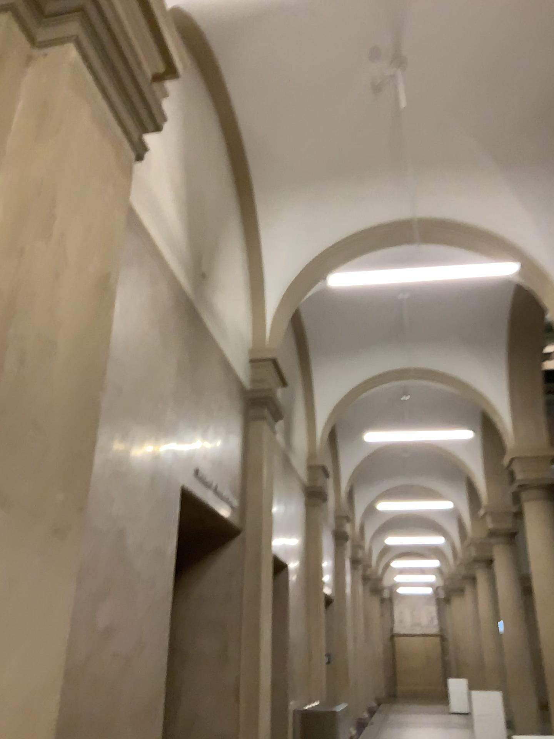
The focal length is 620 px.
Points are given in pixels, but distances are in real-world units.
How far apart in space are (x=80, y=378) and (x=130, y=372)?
4.34ft

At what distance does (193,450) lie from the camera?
465cm

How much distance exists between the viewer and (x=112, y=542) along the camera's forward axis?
3342 mm

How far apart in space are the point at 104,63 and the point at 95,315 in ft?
3.87

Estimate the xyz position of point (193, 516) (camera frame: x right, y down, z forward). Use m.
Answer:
(-0.65, 1.13, 4.72)

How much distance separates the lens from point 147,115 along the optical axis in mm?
3156

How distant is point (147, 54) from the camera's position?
3.24 metres

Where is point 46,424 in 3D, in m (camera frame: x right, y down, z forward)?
(-0.80, 0.20, 2.14)

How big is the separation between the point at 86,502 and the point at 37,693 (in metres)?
0.96

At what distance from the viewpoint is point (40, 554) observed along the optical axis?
205 cm

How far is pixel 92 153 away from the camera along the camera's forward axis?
265 centimetres

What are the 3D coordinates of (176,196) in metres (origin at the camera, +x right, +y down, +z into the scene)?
(-0.77, -1.29, 4.67)

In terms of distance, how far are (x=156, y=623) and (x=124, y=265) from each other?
2245 millimetres

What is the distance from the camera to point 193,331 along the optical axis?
195 inches

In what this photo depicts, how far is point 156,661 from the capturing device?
12.7 feet

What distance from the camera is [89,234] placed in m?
2.56
